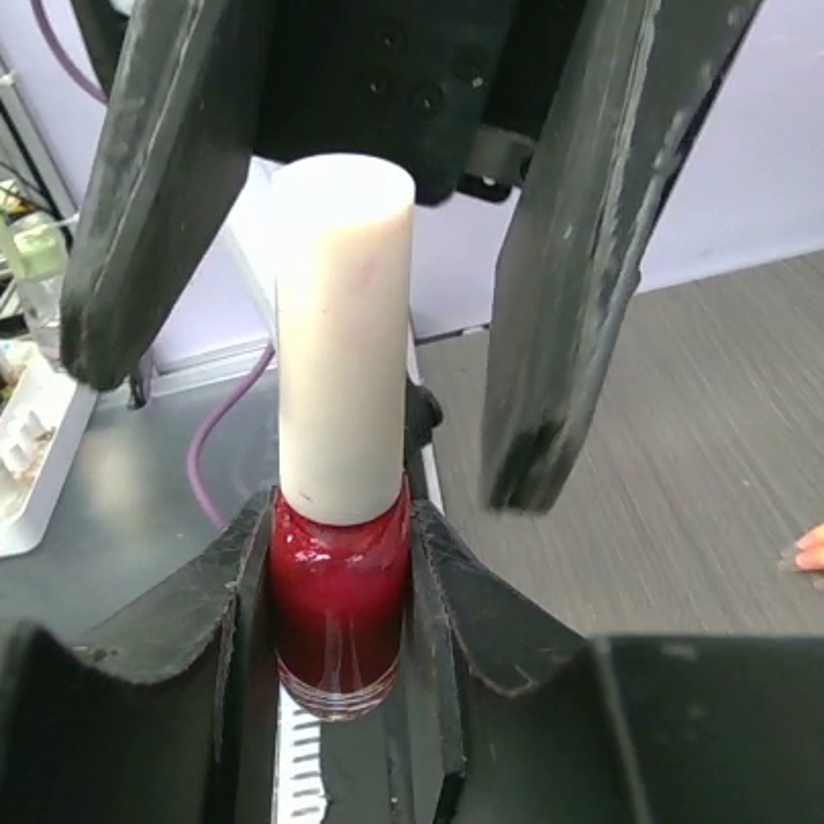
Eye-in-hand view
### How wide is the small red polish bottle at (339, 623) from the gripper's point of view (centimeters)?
1.5 cm

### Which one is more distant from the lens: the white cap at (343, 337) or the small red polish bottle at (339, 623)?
the small red polish bottle

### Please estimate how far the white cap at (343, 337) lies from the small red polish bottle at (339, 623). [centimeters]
4.2 cm

